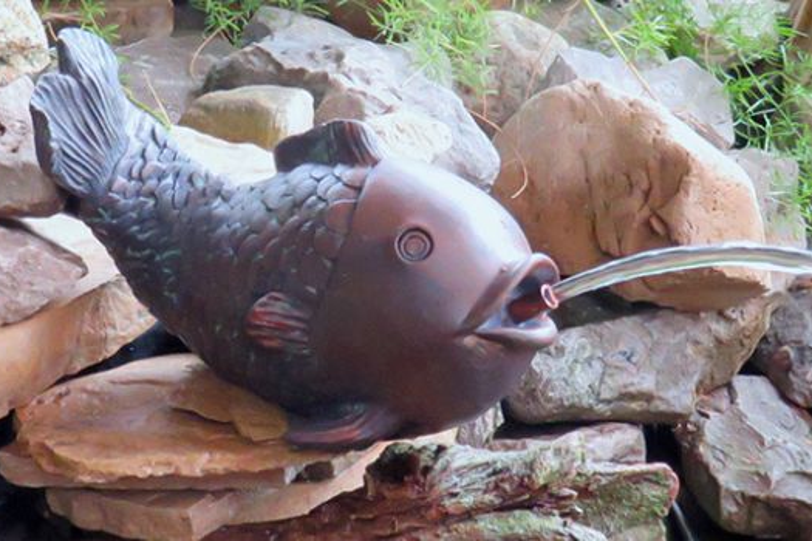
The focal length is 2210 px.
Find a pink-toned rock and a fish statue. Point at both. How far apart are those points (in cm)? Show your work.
Pink-toned rock: pixel (625, 192), depth ~ 177.4 cm
Fish statue: pixel (305, 261), depth ~ 126.3 cm
Gap across the image ~ 24.3 cm
Depth gap = 177.4 - 126.3 = 51.1 cm
Total distance = sqrt(gap across the image**2 + depth gap**2) = sqrt(24.3**2 + 51.1**2) = 56.6 cm
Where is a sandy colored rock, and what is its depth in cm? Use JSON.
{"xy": [147, 427], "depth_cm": 133.3}
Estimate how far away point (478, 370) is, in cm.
125.5
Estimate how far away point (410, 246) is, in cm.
124.4
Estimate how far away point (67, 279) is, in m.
1.373
